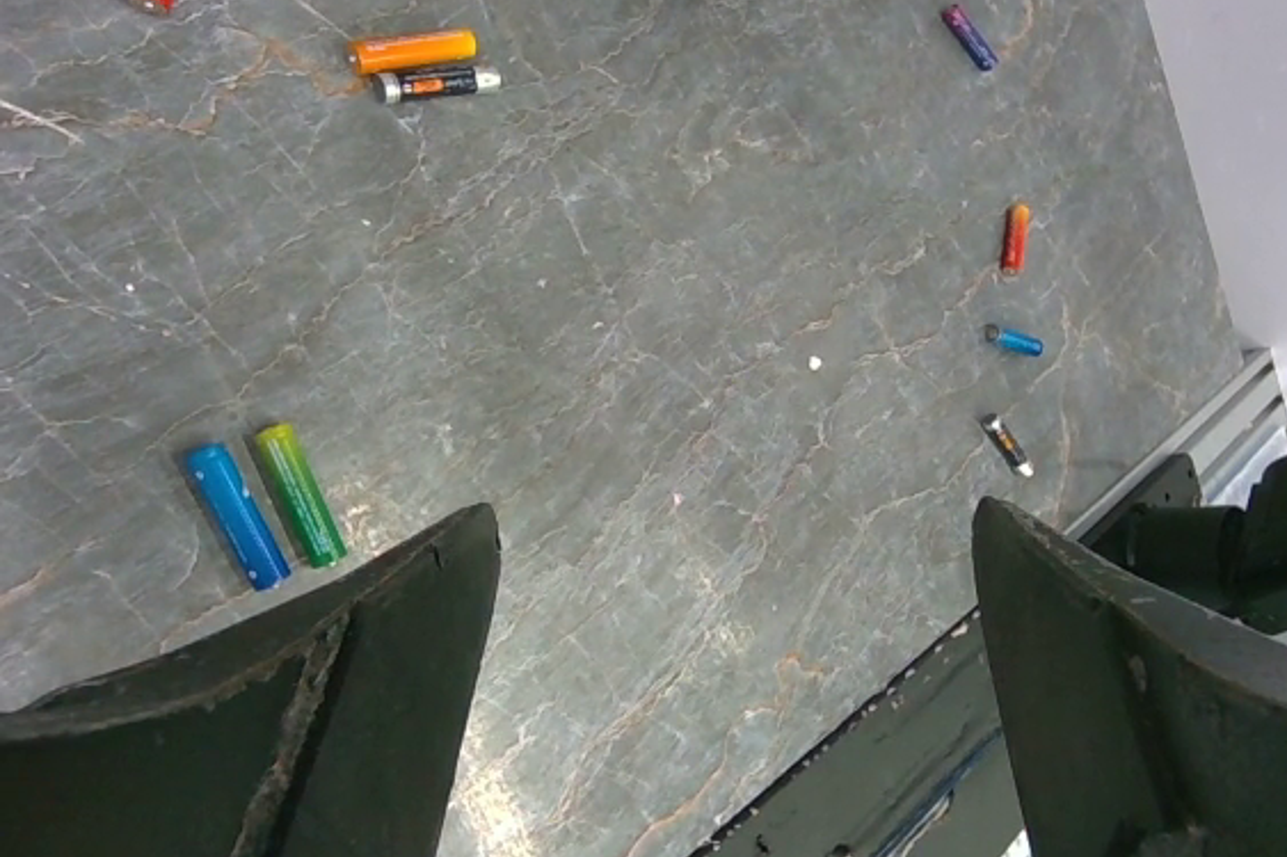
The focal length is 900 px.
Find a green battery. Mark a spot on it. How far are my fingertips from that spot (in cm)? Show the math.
Where the fingertips would meet: at (731, 521), depth ≈ 14.9 cm
Green battery: at (282, 458), depth ≈ 25.4 cm
Ahead = object depth − fingertip depth = 25.4 − 14.9 = 10.5 cm
Right of the fingertips ≈ -13.0 cm
Down from the fingertips ≈ -0.4 cm
Total distance = √(ahead² + right² + down²) = √(10.5² + (-13.0)² + (-0.4)²) = 16.7 cm
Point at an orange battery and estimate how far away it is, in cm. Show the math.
Position in the image: (394, 53)
Opposite edges: (348, 59), (475, 41)
Size in the image = √((475 − 348)² + (59 − 41)²) = 128 px
Actual size ≈ 4.3 cm
Distance = focal length × actual size / size in the image = 900 × 4.3 / 128 = 30.2 cm
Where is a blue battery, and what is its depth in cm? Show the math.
Position in the image: (211, 465)
Opposite edges: (202, 449), (273, 584)
Size in the image = √((273 − 202)² + (584 − 449)²) = 153 px
Actual size ≈ 4.2 cm
Distance = focal length × actual size / size in the image = 900 × 4.2 / 153 = 24.7 cm
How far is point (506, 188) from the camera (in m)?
0.319
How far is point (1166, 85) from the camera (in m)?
0.693
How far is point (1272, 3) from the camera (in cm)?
65.5
